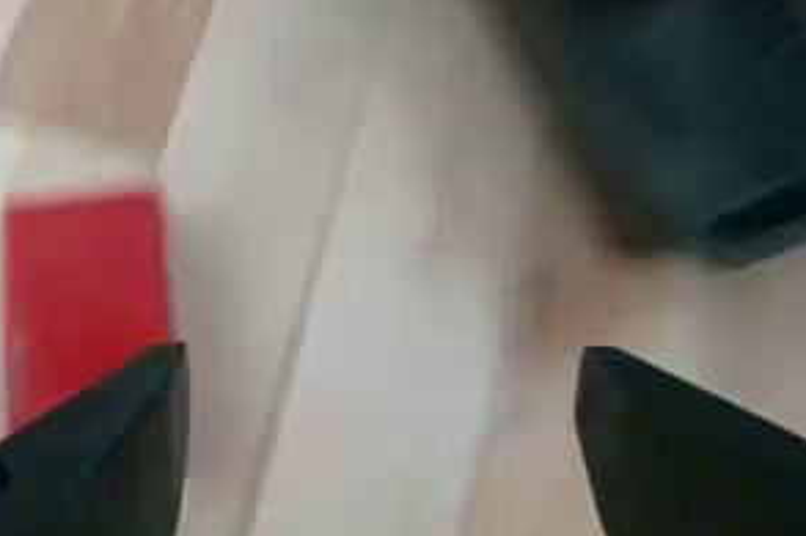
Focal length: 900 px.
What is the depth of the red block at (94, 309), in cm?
18.9
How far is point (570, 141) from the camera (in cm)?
20.9
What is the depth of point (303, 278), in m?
0.210
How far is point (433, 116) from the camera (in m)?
0.226
